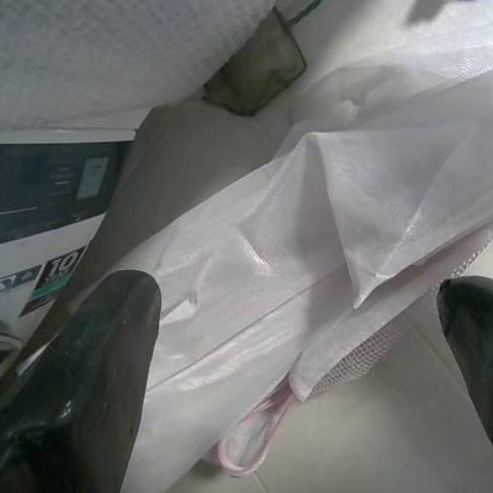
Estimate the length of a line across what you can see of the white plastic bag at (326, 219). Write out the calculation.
True span ≈ 15.1 cm
Edge pixels: (275, 159), (403, 309)
Apparent span = √((403 - 275)² + (309 - 159)²) = 197 px
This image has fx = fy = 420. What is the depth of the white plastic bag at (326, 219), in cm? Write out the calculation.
Distance = focal length × true span / apparent span = 420 × 15.1 / 197 = 32.2 cm
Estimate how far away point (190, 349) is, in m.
0.36
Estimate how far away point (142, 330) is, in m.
0.09
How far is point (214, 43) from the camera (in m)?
0.28
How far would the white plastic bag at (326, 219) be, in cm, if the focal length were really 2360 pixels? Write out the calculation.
Distance = focal length × true span / apparent span = 2360 × 15.1 / 197 = 180.9 cm
